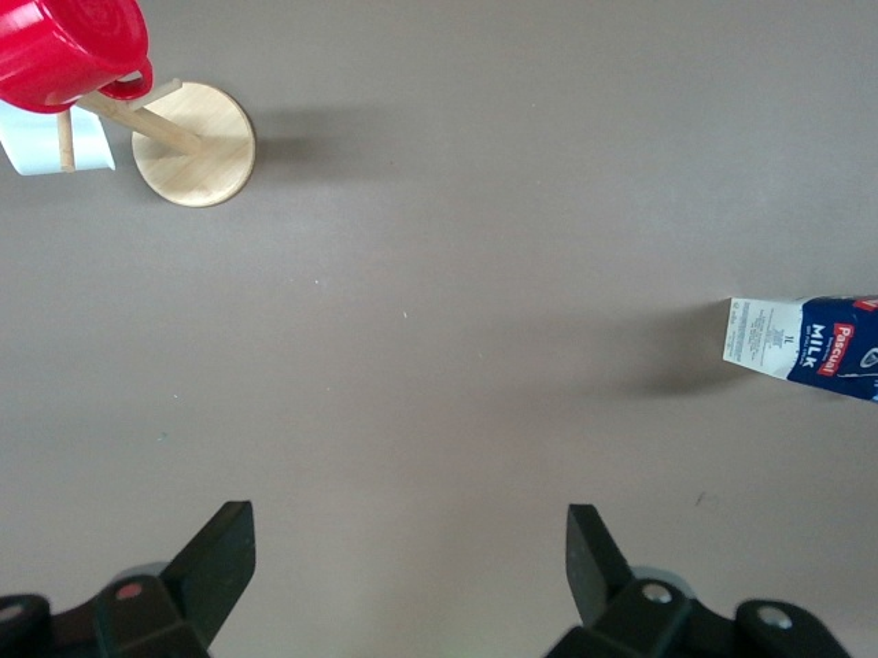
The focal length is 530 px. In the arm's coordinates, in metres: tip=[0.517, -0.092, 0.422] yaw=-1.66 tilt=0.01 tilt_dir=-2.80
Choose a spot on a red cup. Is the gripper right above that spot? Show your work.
Red cup: at (69, 48)
Where the gripper would land: (432, 353)
Offset right in the image: about -0.177 m
Offset up in the image: about 0.200 m
Image right, in the arm's axes = (cos(yaw), sin(yaw)) = (cos(-1.66), sin(-1.66)) = (-0.089, -0.996)
Image up, in the arm's axes = (-sin(yaw), cos(yaw)) = (0.996, -0.089)
Move = offset right * image right + offset up * image up = -0.177 * (-0.089, -0.996) + 0.200 * (0.996, -0.089) = (0.215, 0.158) m
Target = tip + move = (0.517, -0.092) + (0.215, 0.158) = (0.732, 0.066) m
Distance to move = sqrt(0.215^2 + 0.158^2) = 0.267 m
Lined up (within 0.02 m)? 0.267 >= 0.02, so no
